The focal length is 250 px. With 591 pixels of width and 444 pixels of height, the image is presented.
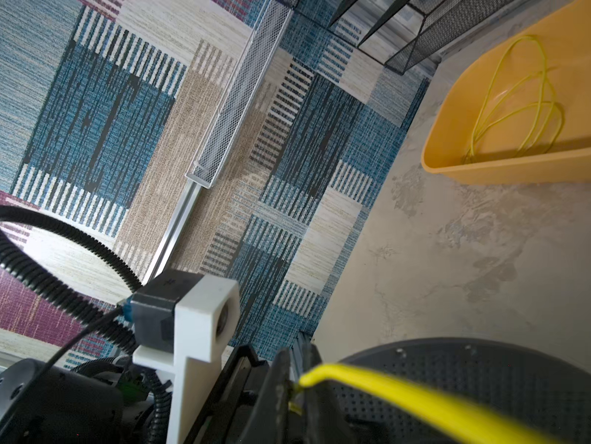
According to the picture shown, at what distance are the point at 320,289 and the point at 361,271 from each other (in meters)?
0.186

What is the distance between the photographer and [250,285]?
2.121 ft

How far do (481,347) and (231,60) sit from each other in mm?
640

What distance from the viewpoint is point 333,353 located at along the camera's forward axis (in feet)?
1.612

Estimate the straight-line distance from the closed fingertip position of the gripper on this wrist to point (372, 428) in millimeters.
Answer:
79

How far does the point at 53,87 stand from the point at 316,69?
0.557 metres

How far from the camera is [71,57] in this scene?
0.509m

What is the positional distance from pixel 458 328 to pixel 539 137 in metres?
0.222

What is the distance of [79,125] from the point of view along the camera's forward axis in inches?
20.83

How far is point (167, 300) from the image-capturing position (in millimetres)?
119

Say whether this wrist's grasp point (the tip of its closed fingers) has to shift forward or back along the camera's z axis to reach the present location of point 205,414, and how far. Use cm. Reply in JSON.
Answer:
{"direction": "forward", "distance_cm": 5.8}

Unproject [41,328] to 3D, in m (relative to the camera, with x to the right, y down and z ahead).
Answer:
(-0.578, 0.227, 0.574)

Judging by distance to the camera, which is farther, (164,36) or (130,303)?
(164,36)

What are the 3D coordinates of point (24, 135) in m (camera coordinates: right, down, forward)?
(-0.556, -0.166, 0.515)

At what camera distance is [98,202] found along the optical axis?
1.826 ft

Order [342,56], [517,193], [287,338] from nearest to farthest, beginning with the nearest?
[517,193], [342,56], [287,338]

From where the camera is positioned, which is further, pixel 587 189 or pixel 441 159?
pixel 441 159

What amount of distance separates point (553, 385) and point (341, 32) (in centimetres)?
69.0

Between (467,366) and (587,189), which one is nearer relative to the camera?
(467,366)

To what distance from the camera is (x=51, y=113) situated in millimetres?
517

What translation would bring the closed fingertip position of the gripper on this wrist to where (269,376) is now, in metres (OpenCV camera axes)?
(-0.007, -0.006, -0.018)

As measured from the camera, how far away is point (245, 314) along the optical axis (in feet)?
2.150

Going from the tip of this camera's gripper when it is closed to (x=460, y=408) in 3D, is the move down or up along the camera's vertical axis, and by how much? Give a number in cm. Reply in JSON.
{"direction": "up", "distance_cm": 2.1}

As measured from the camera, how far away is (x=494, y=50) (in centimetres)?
31.3

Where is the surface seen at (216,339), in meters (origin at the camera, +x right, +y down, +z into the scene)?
(-0.039, 0.054, 0.125)

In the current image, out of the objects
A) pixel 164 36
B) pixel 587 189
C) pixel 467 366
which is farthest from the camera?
pixel 164 36

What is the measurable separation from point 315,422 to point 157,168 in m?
0.618
